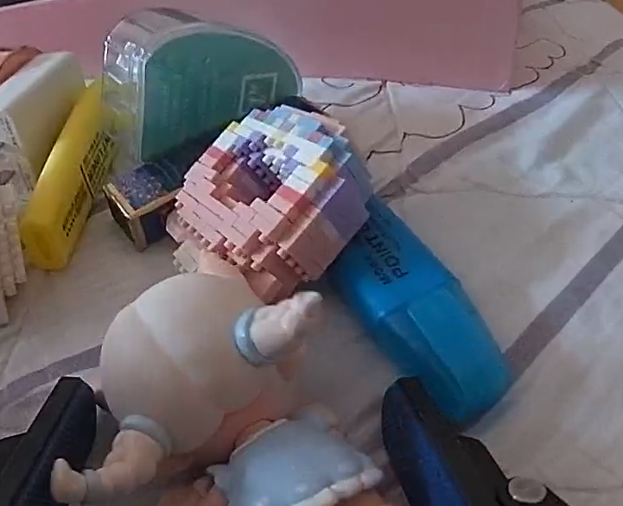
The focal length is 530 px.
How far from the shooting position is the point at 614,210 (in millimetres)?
161

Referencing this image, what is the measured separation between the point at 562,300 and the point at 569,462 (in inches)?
1.86

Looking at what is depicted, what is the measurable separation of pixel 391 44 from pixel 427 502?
0.178 metres

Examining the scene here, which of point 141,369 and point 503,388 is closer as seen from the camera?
point 141,369

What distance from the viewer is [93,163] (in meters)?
0.171

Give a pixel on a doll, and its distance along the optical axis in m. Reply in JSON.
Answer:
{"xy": [244, 439], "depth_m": 0.096}

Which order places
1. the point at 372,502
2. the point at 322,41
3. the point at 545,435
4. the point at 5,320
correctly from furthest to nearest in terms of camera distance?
the point at 322,41
the point at 5,320
the point at 545,435
the point at 372,502

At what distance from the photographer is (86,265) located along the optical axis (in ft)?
0.498

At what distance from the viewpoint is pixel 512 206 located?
16.2 centimetres

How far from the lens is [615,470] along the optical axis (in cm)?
10.2

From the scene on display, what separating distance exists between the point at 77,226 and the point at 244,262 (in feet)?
0.213

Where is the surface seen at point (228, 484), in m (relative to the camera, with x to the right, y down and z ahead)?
(-0.014, 0.043, 0.091)

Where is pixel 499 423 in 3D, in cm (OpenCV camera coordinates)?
(4.4, 3.9, 11.3)

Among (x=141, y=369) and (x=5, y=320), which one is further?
(x=5, y=320)

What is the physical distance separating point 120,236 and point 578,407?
14.1 cm

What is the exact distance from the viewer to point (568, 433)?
11.0 cm

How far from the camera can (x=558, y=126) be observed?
0.632 feet

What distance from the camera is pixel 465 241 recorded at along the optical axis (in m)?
0.153
